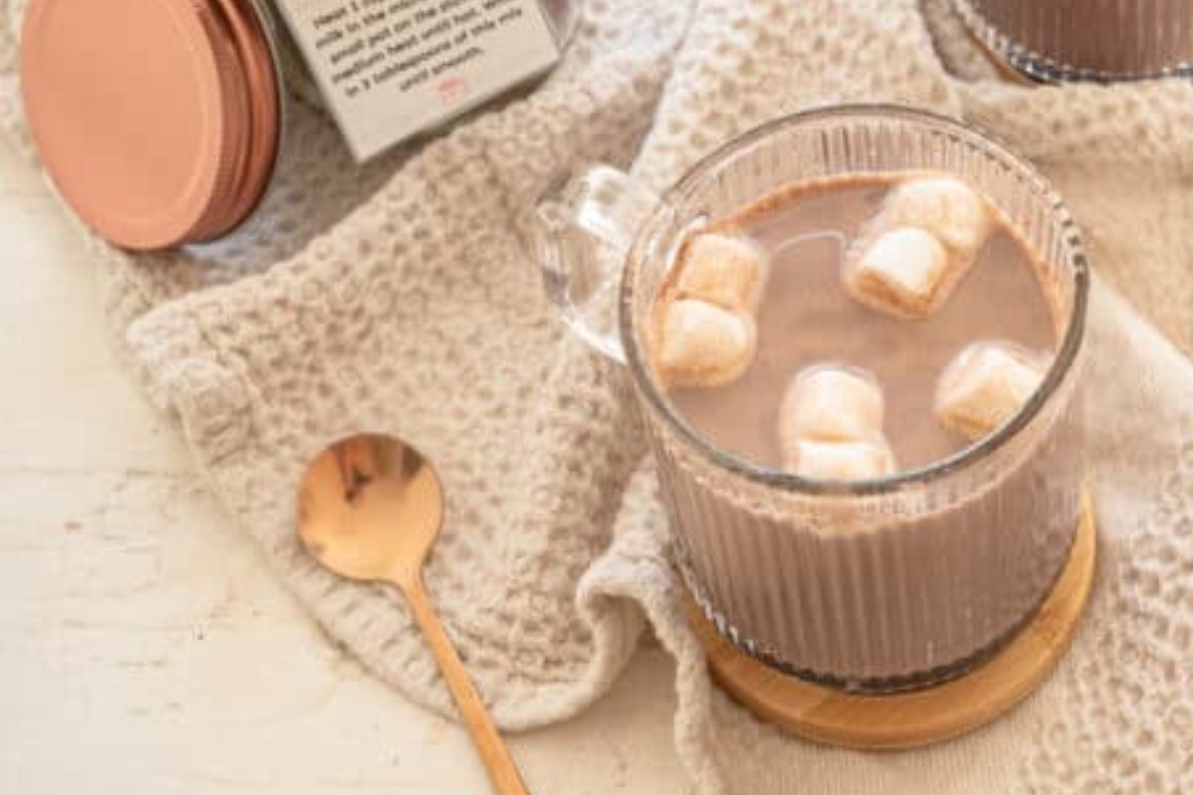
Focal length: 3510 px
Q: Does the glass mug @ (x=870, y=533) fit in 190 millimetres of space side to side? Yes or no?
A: yes
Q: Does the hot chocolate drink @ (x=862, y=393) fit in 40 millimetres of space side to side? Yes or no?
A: no
